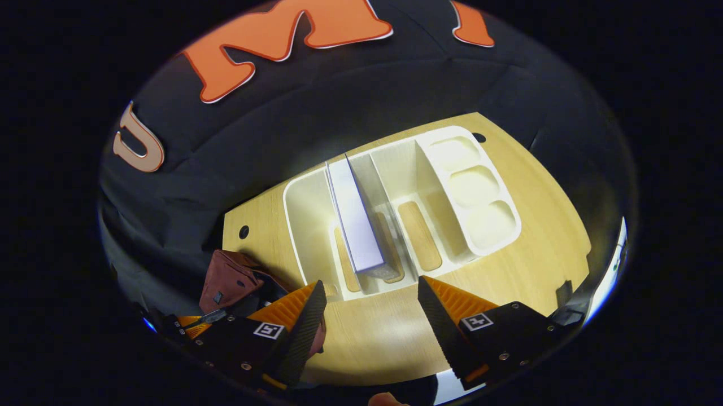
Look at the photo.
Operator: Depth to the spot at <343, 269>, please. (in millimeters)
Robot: The depth is 380 mm.
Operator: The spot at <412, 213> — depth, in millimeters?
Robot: Close to 395 mm.
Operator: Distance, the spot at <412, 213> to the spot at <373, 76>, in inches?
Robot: Somewhere around 13.7 in.
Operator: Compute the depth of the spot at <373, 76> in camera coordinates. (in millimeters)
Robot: Looks like 274 mm.
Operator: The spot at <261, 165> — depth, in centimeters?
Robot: Maybe 43.4 cm.
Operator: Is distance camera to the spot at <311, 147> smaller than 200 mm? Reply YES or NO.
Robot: NO
